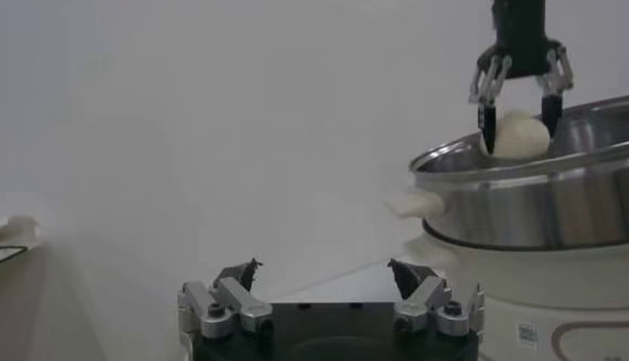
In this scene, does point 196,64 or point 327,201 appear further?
point 327,201

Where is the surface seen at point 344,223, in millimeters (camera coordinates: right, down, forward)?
(57, 83, 698)

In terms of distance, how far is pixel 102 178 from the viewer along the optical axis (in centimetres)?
61.2

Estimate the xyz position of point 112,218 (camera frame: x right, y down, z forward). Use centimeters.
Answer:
(-36.1, 6.7, 62.5)

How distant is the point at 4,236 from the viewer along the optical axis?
0.567m

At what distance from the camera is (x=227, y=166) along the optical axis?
25.35 inches

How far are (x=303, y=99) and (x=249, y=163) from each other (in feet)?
0.495

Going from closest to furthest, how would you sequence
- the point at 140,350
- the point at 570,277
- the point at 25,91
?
the point at 570,277 < the point at 25,91 < the point at 140,350

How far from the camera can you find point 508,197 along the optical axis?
11.67 inches

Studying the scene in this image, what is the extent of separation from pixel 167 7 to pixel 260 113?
0.231 meters

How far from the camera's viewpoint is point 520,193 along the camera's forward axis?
289 millimetres

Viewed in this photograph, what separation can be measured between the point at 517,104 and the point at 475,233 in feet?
1.632

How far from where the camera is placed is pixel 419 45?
2.201ft

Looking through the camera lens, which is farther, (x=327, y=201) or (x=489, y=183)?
(x=327, y=201)

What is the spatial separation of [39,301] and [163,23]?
21.36 inches

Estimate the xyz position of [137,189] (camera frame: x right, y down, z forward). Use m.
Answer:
(-0.314, 0.016, 0.624)

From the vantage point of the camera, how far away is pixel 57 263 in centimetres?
62.1

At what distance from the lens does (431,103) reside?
0.689m

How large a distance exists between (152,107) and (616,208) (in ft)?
2.043

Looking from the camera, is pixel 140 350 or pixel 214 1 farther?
pixel 140 350

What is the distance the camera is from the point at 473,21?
679 millimetres

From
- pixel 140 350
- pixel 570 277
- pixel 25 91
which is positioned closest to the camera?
pixel 570 277

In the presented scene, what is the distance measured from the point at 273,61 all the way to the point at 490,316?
0.506m
